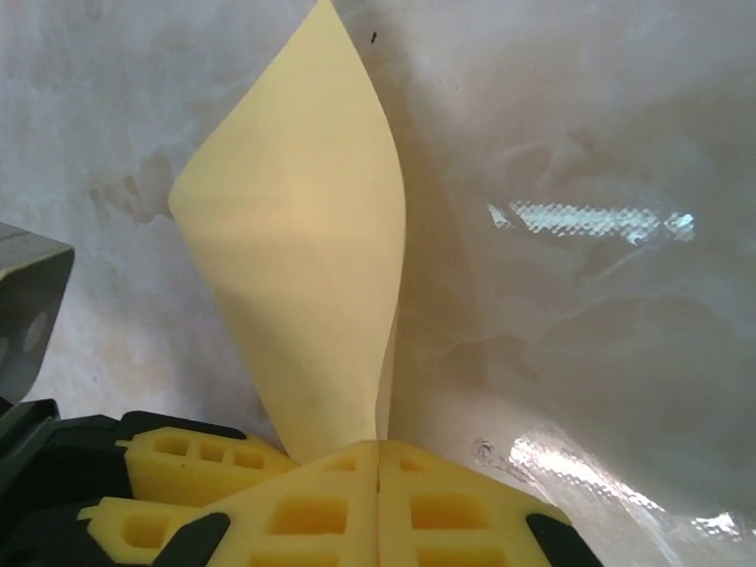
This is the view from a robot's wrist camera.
The paper near column 287, row 203 sits 0.08 m from the gripper's fingertips.
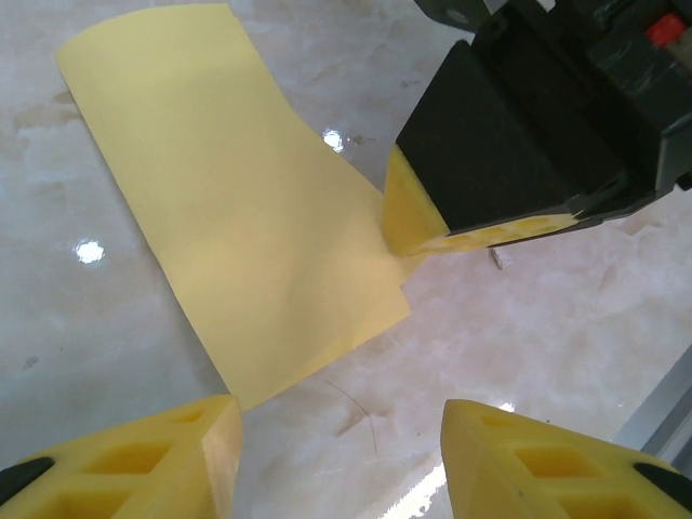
The paper near column 257, row 221 sits 0.12 m from the gripper's fingertips.
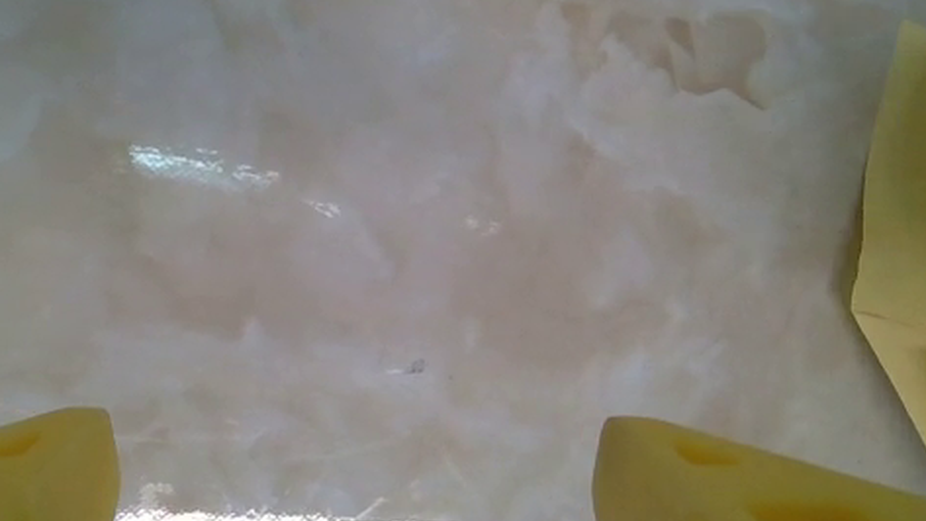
The paper near column 923, row 279 sits 0.25 m from the gripper's fingertips.
